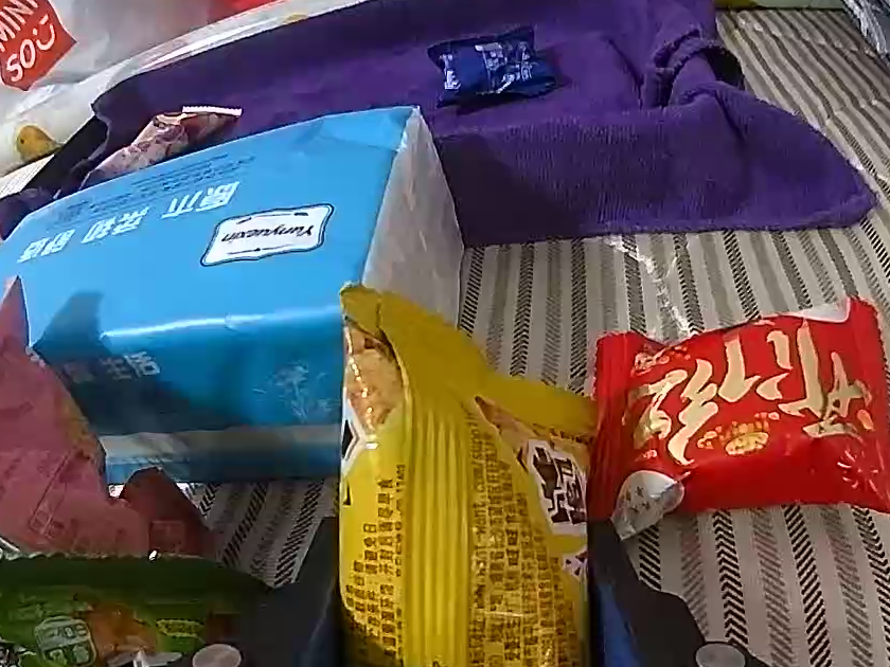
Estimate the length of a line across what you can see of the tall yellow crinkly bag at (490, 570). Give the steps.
True span ≈ 3.6 cm
Edges: (337, 565), (582, 573)
Span in pixels = √((582 − 337)² + (573 − 565)²) = 245 px
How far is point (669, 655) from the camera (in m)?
0.08
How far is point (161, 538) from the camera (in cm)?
11.8
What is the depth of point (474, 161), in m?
0.19
